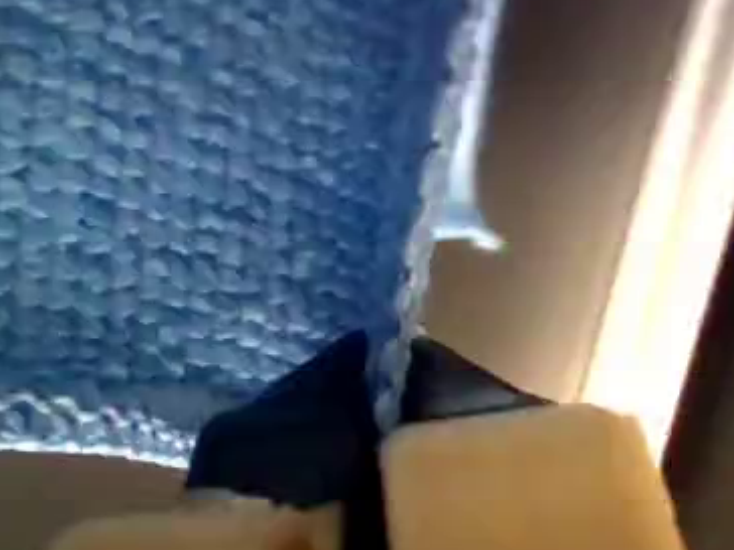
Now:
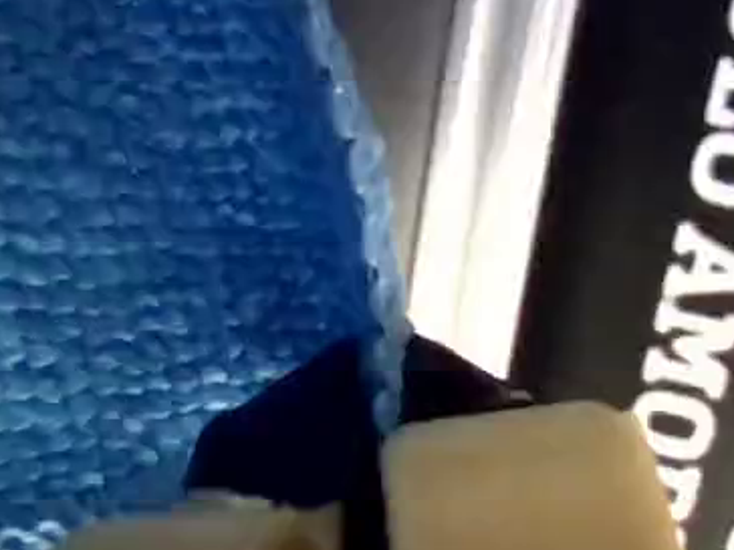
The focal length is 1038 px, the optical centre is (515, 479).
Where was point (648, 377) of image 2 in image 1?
out of view
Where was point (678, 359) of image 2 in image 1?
out of view
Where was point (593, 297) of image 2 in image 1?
out of view
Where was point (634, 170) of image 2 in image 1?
out of view
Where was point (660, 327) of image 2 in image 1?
out of view
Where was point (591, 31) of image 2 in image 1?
out of view
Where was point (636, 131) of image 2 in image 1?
out of view
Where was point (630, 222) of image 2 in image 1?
out of view
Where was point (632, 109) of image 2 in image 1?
out of view
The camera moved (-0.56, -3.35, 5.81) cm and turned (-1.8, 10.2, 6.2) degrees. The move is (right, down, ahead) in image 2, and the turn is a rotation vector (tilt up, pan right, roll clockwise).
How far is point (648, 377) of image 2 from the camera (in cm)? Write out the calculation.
In image 1: out of view, so can't triangulate
Depth by eye ≈ 35.8 cm
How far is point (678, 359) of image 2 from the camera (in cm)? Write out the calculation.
In image 1: out of view, so can't triangulate
Depth by eye ≈ 35.3 cm
